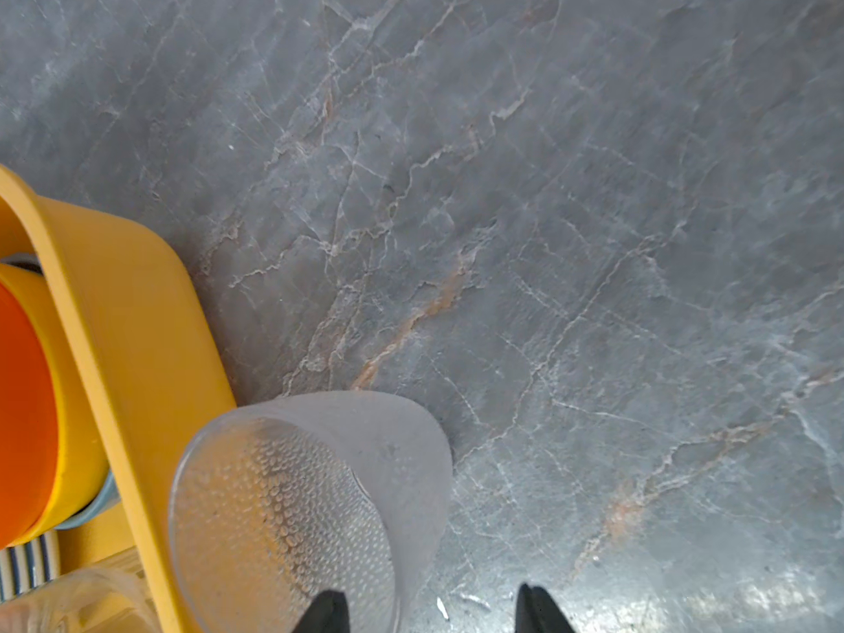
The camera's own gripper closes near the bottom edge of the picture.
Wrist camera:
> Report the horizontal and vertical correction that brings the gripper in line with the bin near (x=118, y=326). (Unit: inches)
left: 4.2 in; up: 1.2 in
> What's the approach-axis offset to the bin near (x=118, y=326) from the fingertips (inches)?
3.2 in
